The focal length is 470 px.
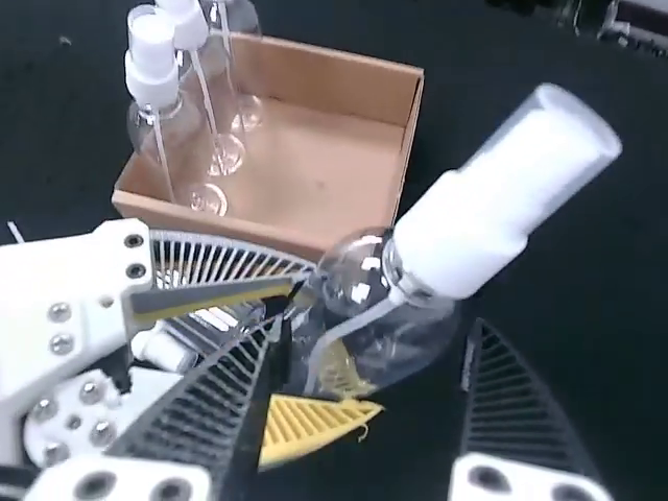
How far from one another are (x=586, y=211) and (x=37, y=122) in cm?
39.1

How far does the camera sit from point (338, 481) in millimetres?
258

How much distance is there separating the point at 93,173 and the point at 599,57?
39.7cm

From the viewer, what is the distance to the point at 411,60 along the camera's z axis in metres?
0.380

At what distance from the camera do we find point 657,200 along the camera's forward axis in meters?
0.321

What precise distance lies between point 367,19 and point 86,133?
0.242 m

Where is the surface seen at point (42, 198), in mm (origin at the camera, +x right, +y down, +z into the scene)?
(-192, -32, 320)

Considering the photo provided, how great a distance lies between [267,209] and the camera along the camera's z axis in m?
0.326

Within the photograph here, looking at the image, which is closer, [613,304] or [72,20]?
[613,304]

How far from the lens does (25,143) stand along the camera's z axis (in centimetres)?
33.7

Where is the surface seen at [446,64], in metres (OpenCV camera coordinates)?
(0.094, -0.145, 0.377)

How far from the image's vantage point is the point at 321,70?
328mm

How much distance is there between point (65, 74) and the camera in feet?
1.194

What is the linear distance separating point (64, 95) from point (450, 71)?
296 mm

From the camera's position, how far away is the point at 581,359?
278mm

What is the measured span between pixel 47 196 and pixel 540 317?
1.078 ft

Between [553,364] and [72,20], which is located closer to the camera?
[553,364]

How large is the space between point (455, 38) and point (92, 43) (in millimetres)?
293

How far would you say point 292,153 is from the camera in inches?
13.67

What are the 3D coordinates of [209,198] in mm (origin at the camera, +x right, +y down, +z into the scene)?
(-81, -33, 326)

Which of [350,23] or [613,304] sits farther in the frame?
[350,23]
